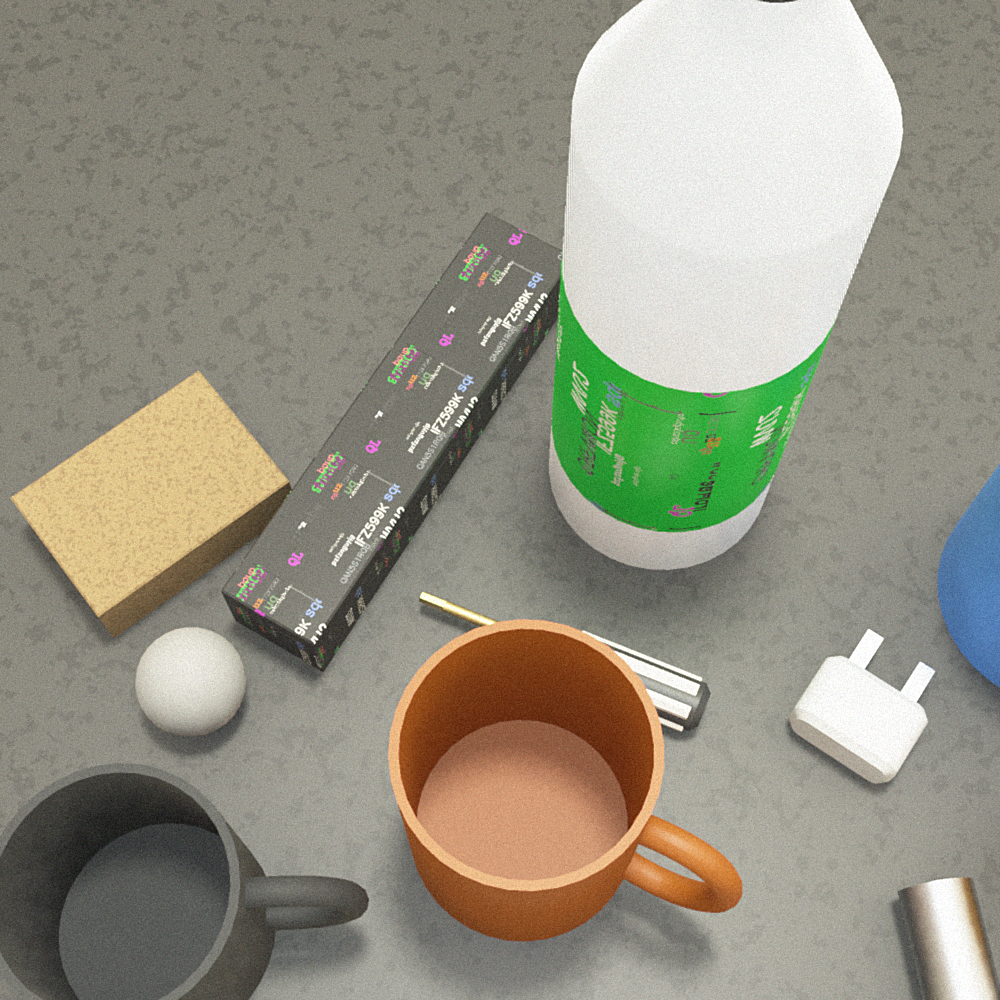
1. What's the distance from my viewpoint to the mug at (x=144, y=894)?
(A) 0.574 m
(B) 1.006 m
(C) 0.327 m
A
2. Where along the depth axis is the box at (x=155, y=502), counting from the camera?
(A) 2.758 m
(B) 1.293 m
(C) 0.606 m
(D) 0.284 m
C
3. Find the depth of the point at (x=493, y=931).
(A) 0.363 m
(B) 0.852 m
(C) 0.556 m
C
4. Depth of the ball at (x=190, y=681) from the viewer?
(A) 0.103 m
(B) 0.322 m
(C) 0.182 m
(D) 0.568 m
D
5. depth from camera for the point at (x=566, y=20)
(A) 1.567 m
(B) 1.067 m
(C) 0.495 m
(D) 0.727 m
D
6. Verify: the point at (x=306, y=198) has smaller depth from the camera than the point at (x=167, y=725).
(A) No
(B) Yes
A
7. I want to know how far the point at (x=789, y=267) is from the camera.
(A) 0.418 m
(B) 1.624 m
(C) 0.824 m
A
